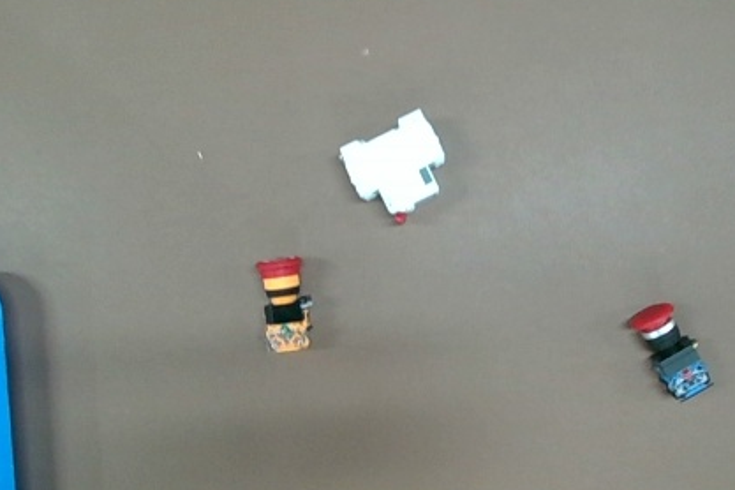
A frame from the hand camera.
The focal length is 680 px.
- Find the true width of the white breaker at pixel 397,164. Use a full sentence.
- In reality, the white breaker at pixel 397,164 is 0.078 meters wide.
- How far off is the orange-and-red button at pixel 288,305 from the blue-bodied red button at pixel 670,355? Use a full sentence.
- Going straight from the blue-bodied red button at pixel 670,355 to the orange-and-red button at pixel 288,305 covers 0.321 meters.
